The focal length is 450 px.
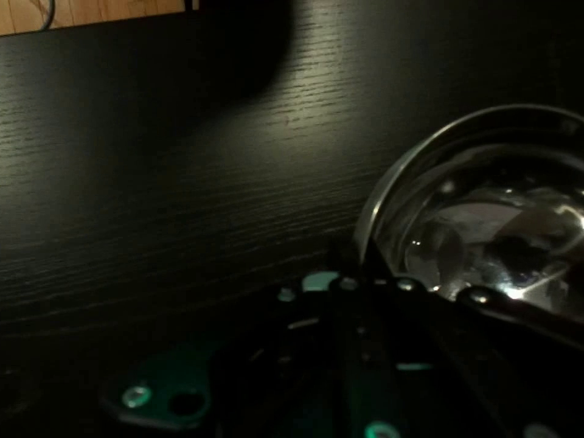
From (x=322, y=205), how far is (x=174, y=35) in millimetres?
166

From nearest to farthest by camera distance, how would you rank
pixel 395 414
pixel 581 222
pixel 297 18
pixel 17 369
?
pixel 395 414 → pixel 581 222 → pixel 17 369 → pixel 297 18

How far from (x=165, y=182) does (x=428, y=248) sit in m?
0.195

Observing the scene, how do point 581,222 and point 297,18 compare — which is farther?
point 297,18

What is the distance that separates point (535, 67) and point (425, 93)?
3.94 inches

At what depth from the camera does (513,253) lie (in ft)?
0.652

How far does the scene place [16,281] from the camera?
292 millimetres

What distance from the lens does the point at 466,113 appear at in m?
0.368

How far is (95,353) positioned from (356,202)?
216mm

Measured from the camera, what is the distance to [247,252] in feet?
1.067

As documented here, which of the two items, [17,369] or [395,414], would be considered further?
[17,369]

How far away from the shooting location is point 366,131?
0.350 metres

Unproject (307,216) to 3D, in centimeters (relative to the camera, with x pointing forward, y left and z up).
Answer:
(33.6, -1.1, 0.2)

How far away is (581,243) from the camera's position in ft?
0.646

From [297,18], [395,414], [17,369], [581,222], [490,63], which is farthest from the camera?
[490,63]

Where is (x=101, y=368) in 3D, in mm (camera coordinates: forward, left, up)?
(297, 130, -102)

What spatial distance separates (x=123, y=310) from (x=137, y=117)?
0.138m

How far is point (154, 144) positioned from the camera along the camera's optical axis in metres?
0.317

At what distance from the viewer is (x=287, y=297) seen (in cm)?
12.1

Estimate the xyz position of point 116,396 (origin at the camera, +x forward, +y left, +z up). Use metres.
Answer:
(0.083, 0.034, -0.034)

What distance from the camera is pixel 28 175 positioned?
0.298 metres

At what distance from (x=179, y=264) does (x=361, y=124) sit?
0.174 meters

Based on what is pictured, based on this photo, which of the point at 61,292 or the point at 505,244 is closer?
the point at 505,244
